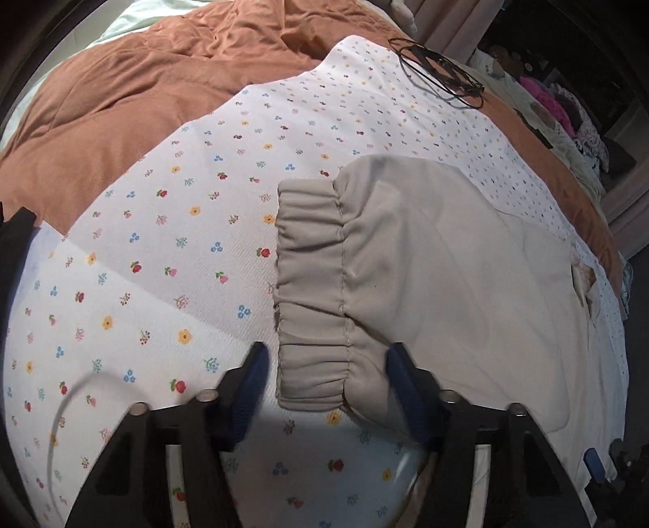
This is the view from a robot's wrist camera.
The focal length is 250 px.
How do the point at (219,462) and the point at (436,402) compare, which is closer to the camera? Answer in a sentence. The point at (219,462) is closer.
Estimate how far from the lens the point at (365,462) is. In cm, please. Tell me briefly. Maybe 10.1 centimetres.
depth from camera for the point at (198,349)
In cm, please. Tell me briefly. Roughly 10.6 centimetres.
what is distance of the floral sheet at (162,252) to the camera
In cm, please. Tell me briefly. Somewhere near 12.0 centimetres.
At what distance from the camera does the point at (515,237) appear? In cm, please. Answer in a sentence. It's 22.9 centimetres away.
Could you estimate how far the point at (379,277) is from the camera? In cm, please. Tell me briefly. Estimated at 11.8 centimetres.
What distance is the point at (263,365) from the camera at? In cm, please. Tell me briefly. 10.1 centimetres, roughly.
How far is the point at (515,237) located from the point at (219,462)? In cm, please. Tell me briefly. Looks like 32.7 centimetres.
